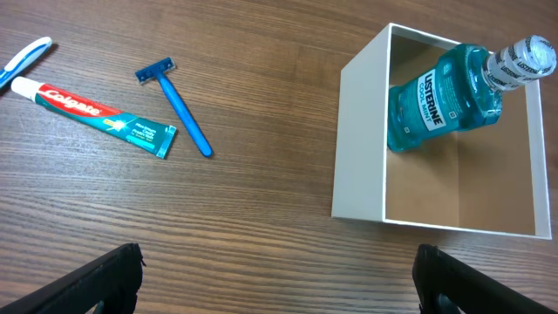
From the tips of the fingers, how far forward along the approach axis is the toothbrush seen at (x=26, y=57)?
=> The toothbrush seen at (x=26, y=57): 212mm.
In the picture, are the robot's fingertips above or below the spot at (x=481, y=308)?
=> In the picture, the robot's fingertips are above the spot at (x=481, y=308).
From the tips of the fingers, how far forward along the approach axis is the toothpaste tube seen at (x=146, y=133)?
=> The toothpaste tube seen at (x=146, y=133): 192mm.
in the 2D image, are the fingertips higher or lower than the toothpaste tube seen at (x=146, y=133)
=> The fingertips are lower in the 2D image.
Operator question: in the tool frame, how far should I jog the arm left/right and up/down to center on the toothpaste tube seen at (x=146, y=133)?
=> The alignment correction needed for the toothpaste tube seen at (x=146, y=133) in gripper coordinates is 133mm left and 30mm down.
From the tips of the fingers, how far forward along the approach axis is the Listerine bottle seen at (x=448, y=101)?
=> The Listerine bottle seen at (x=448, y=101): 176mm.
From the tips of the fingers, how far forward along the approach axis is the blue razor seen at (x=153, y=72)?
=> The blue razor seen at (x=153, y=72): 232mm.
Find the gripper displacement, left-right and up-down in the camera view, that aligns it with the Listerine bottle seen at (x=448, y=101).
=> Shift 150mm right and 7mm up.
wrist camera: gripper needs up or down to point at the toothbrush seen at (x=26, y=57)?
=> Shift up, then it points at the toothbrush seen at (x=26, y=57).
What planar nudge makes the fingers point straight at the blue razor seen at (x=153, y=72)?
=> 131mm left and 22mm up in the gripper's own frame.
